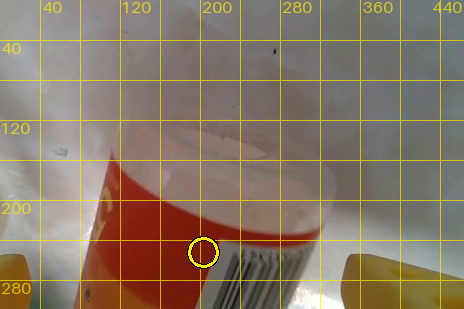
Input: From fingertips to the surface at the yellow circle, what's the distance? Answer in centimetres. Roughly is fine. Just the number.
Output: 2
